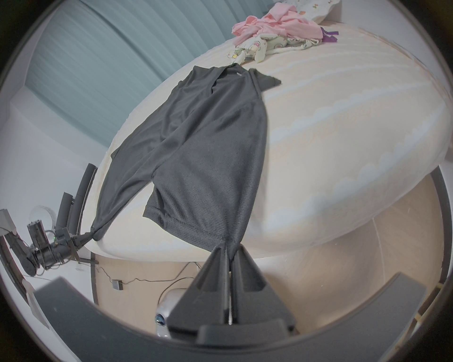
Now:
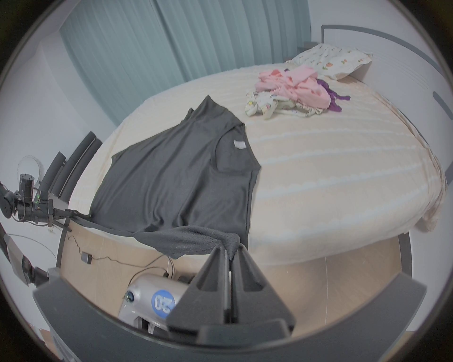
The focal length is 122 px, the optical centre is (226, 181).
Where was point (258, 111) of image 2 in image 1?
[247, 56]
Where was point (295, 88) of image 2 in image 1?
[279, 23]
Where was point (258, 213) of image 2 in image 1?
[310, 151]
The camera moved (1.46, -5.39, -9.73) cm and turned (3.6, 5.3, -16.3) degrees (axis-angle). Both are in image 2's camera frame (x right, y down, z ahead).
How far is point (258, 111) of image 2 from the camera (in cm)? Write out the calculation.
Same point in image 1: (247, 56)
Lens distortion: too large to triangulate
Estimated depth ≈ 34.0 cm
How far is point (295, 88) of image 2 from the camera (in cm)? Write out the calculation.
Same point in image 1: (279, 23)
Lens distortion: too large to triangulate
Estimated depth ≈ 28.0 cm
